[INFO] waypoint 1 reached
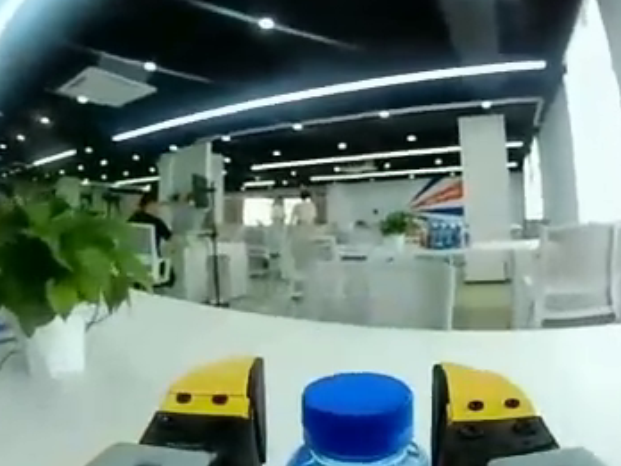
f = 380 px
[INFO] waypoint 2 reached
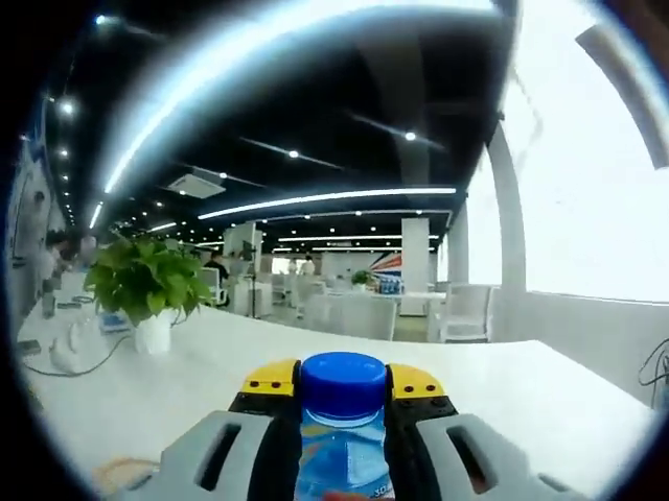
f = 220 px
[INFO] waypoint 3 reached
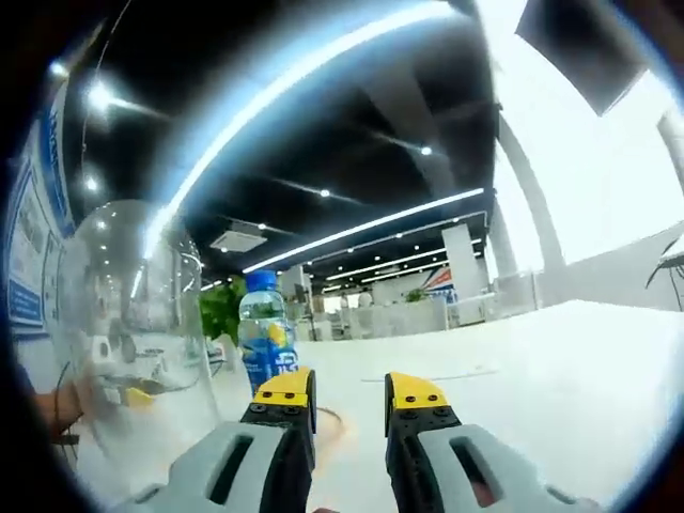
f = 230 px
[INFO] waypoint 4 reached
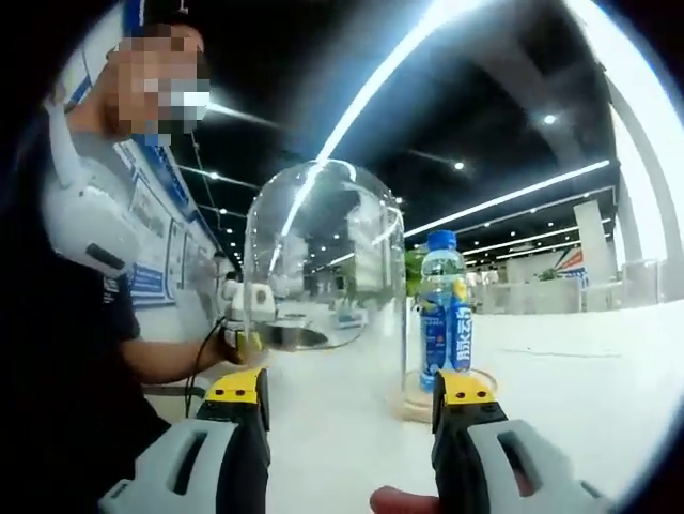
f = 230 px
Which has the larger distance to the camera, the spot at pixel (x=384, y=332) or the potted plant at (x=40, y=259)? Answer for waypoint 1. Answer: The spot at pixel (x=384, y=332), it's more distant.
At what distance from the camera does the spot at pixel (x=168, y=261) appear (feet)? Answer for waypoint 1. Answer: Around 12.9 feet.
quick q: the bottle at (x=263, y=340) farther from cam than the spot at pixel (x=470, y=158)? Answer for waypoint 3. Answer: no
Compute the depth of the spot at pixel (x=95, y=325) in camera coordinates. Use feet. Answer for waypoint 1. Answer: 2.9 feet or so.
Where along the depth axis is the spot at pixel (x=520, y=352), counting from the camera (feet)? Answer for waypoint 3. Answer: Looks like 1.2 feet.
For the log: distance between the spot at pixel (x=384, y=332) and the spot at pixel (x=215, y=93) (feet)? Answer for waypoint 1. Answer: Around 12.7 feet.
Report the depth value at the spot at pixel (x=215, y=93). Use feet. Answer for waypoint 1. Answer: About 13.3 feet from the camera.
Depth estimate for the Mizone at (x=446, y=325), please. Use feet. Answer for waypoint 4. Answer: Somewhere near 0.8 feet.
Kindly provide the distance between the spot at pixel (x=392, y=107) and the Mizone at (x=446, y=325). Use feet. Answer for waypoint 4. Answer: Looks like 8.7 feet.
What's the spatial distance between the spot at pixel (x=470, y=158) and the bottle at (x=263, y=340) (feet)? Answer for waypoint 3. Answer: Around 12.0 feet, point to point.
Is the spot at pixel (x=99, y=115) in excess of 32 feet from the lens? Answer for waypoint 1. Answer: no
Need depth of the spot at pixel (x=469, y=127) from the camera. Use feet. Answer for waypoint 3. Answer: Its depth is about 7.5 feet.
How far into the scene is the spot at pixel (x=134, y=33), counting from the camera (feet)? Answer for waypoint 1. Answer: Roughly 9.3 feet.
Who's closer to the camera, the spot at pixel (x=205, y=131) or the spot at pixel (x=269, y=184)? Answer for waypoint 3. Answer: Looks like the spot at pixel (x=205, y=131).
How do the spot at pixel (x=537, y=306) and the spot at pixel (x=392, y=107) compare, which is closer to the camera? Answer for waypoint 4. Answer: Should be the spot at pixel (x=537, y=306).
